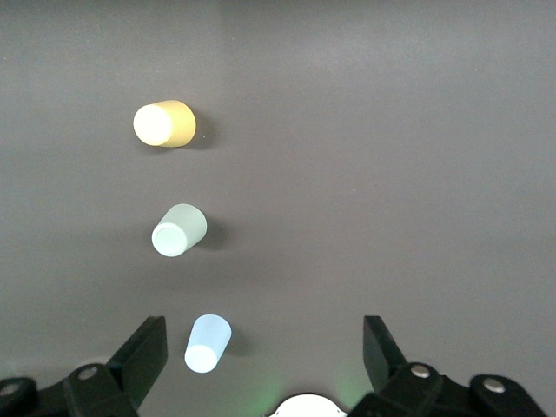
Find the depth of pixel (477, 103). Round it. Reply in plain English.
The distance between the camera and pixel (477, 103) comes out to 53 centimetres.
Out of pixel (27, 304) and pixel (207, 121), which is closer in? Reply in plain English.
Of pixel (27, 304) and pixel (207, 121), the camera is closer to pixel (207, 121).
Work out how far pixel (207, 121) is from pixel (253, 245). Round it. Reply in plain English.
The actual distance between pixel (207, 121) and pixel (253, 245) is close to 23 centimetres.
